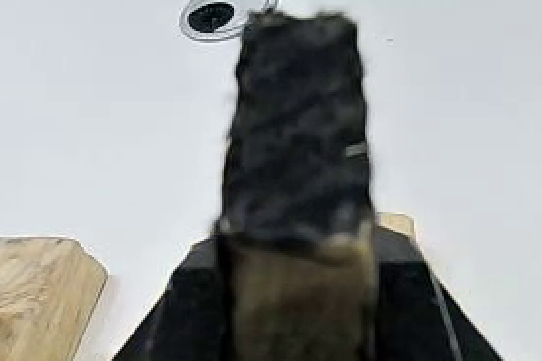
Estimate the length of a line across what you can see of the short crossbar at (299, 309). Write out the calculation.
True size ≈ 1.4 cm
Edges: (232, 309), (372, 309)
Size in the image = 372 − 232 = 140 px
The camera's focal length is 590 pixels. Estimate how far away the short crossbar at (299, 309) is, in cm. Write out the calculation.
Depth = focal length × true size / size in the image = 590 × 1.4 / 140 = 5.9 cm
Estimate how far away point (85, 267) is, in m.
0.21
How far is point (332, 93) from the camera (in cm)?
6.6
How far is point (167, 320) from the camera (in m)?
0.07
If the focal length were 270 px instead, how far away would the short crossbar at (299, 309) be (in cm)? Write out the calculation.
Depth = focal length × true size / size in the image = 270 × 1.4 / 140 = 2.7 cm
